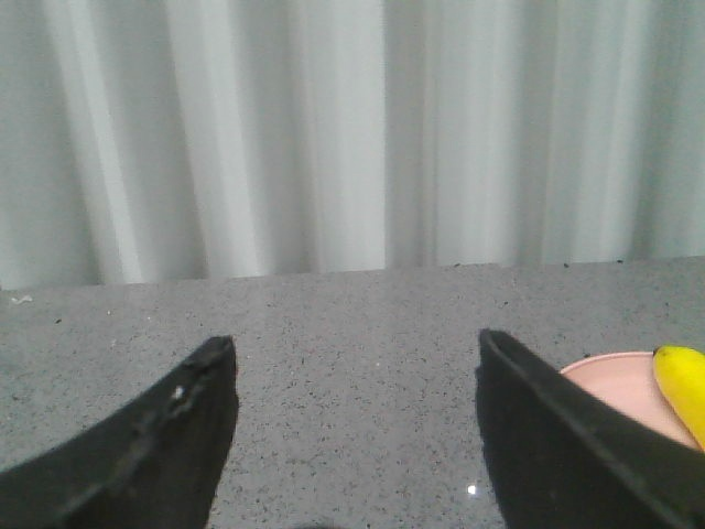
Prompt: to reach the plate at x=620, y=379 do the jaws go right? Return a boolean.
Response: True

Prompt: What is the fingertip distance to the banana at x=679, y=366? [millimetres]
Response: 352 millimetres.

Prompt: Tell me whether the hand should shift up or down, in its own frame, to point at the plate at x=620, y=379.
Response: Down.

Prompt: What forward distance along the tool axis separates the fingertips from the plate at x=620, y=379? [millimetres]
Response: 251 millimetres.

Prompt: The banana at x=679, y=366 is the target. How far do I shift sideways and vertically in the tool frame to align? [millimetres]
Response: Right by 230 millimetres / down by 142 millimetres.

